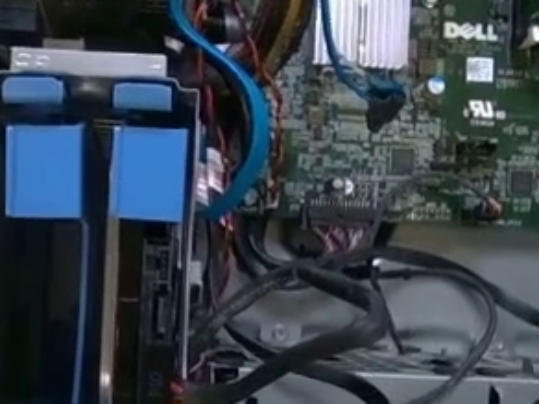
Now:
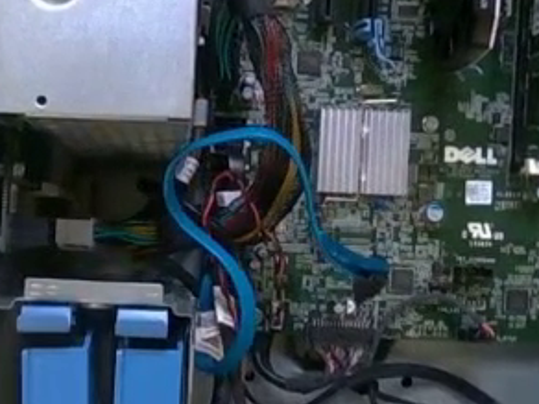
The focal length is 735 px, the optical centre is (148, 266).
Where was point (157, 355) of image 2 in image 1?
[159, 134]
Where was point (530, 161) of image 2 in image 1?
[534, 29]
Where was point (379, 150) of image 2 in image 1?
[378, 21]
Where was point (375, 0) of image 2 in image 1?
out of view
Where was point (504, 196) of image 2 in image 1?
[506, 74]
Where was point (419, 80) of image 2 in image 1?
out of view
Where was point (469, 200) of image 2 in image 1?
[470, 77]
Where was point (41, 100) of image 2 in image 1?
out of view
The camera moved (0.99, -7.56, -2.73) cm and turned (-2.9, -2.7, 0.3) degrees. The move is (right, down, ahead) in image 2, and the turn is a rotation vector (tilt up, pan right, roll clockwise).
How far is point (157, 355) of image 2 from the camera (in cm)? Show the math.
Same point in image 1: (159, 134)
Lens distortion: small
Corrected for the turn = (159, 134) rotated by (2.9, 2.7, -0.3) degrees = (193, 95)
Parallax in y = 95 - 355 = -260 px
Pixels from centre = 95 - 266 = -171 px
Depth = (focal length * move down - pixels from centre * move ahead) / parallax = (735 * (-7.56) - (-171) * (-2.73)) / (-260) = (-5556.6 - 466.83) / (-260) = -6023.43 / (-260) = 23.2 cm
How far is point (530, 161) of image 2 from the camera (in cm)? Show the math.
Same point in image 1: (534, 29)
Lens distortion: small
Corrected for the turn = (534, 29) rotated by (2.9, 2.7, -0.3) degrees = (586, -22)
Parallax in y = -22 - 161 = -183 px
Pixels from centre = -22 - 266 = -288 px
Depth = (focal length * move down - pixels from centre * move ahead) / parallax = (735 * (-7.56) - (-288) * (-2.73)) / (-183) = (-5556.6 - 786.24) / (-183) = -6342.84 / (-183) = 34.7 cm
